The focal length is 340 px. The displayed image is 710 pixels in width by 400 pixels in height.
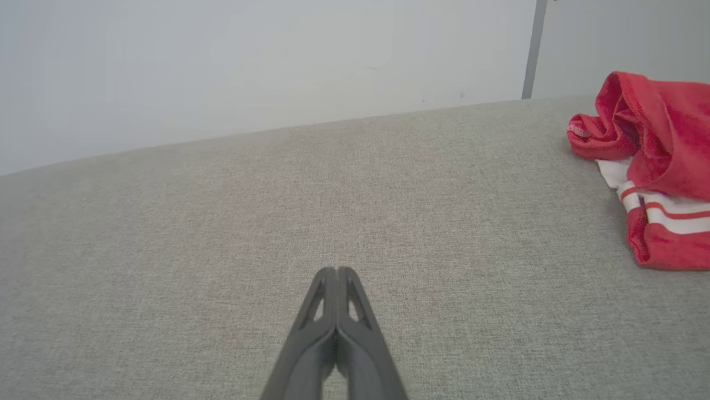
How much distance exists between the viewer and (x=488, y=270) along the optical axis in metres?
0.203

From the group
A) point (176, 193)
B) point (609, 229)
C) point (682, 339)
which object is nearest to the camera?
point (682, 339)

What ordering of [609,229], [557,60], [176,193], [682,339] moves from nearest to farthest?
[682,339] < [609,229] < [176,193] < [557,60]

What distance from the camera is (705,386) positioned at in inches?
5.46

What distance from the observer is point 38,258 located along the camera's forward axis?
10.66 inches

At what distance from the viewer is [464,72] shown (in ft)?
1.950

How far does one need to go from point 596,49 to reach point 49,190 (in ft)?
2.748

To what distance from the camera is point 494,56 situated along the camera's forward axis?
58.1cm

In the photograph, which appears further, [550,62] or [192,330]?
[550,62]

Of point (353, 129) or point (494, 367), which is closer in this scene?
point (494, 367)

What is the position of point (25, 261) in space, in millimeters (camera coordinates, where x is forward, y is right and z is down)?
(272, -293, 54)

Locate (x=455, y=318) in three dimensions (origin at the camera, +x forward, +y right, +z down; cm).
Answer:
(18.1, 5.3, 6.3)

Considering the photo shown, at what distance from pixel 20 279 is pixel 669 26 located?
907 millimetres

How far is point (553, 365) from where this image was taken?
15.7cm

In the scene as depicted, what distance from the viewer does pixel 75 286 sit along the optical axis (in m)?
0.234

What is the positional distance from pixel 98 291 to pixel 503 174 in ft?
1.039

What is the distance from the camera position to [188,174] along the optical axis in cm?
34.4

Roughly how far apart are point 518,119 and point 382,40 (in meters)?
0.297

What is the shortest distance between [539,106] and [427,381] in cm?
34.0

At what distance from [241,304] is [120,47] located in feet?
1.980

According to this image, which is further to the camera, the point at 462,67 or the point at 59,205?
the point at 462,67

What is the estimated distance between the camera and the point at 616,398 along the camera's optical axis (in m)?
0.142

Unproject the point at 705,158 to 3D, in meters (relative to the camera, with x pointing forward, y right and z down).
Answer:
(0.211, 0.213, -0.025)
